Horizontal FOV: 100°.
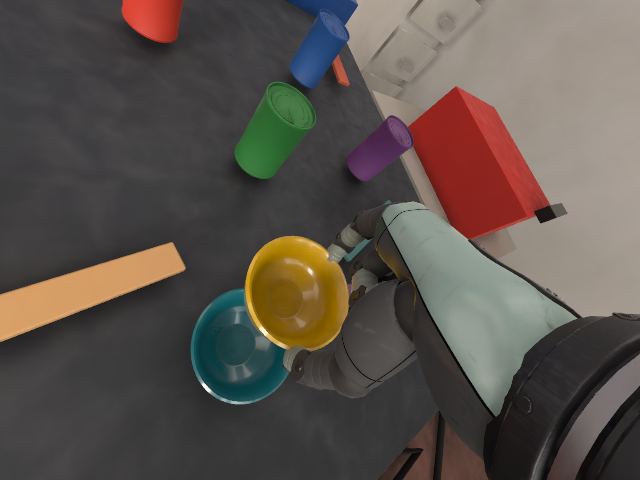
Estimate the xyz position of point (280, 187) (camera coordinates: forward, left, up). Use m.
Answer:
(0.399, 0.058, 0.078)

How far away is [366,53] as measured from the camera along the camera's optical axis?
187.9cm

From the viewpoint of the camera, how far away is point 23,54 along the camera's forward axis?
0.27m

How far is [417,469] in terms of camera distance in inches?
57.81

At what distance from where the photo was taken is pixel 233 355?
27.0 cm

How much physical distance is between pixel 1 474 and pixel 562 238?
6.985ft

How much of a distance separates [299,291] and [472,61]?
2246mm

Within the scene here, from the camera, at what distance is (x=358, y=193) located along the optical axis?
504mm

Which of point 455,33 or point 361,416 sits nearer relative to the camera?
point 361,416

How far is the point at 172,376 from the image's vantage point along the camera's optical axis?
241 mm

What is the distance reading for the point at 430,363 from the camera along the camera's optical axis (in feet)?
0.25

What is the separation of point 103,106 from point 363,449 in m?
0.49

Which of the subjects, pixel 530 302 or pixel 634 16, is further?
pixel 634 16

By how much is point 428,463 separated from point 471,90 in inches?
91.60

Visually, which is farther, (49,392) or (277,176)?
(277,176)

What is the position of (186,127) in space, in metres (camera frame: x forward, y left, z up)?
(0.346, 0.171, 0.145)

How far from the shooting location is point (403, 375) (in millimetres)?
397

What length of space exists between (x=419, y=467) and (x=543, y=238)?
149.9cm

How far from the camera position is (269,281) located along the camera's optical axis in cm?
20.5

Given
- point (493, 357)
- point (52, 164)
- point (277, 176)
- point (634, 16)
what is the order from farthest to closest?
point (634, 16), point (277, 176), point (52, 164), point (493, 357)

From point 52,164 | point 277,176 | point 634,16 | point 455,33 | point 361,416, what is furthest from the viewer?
point 455,33

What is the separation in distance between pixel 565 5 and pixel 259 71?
1956 millimetres

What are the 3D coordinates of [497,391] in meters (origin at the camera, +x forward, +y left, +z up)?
(0.060, -0.040, -0.034)
